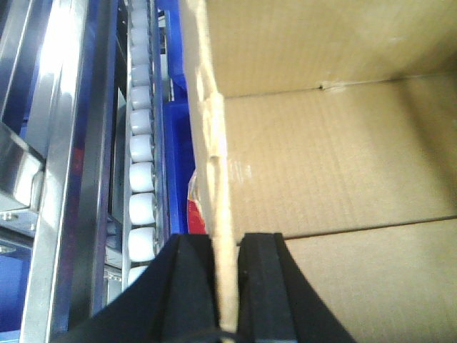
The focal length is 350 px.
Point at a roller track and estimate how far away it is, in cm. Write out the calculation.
Location: (141, 158)
Opposite edges: (125, 144), (162, 145)
Span in pixels = sqrt((162 - 125)^2 + (145 - 144)^2) = 37 px
Actual span: about 4.0 cm
Distance from the camera = focal length * actual span / span in pixels = 350 * 4.0 / 37 = 37.8 cm
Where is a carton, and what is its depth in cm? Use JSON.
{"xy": [335, 164], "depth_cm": 32.6}
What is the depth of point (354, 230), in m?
0.303
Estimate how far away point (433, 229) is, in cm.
30.9
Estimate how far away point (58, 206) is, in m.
0.321
